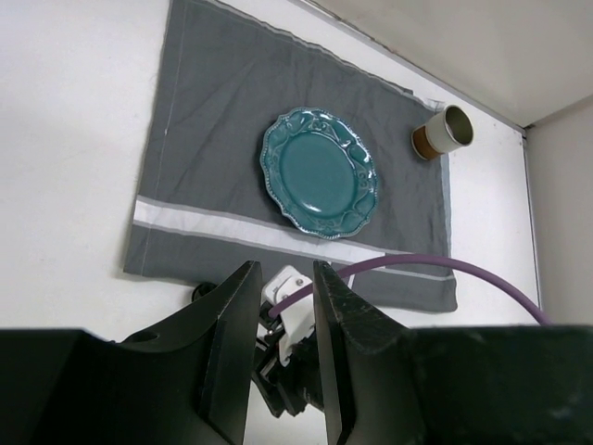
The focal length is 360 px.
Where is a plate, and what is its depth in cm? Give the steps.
Position in the image: (318, 166)
Edge pixels: (280, 115), (357, 231)
Apparent size = sqrt((357 - 280)^2 + (231 - 115)^2) = 139 px
Actual size ≈ 20.3 cm
Depth = focal length * actual size / apparent size = 360 * 20.3 / 139 = 52.6 cm
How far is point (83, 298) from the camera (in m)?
0.372
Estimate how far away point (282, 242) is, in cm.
49.5
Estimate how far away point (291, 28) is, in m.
0.592
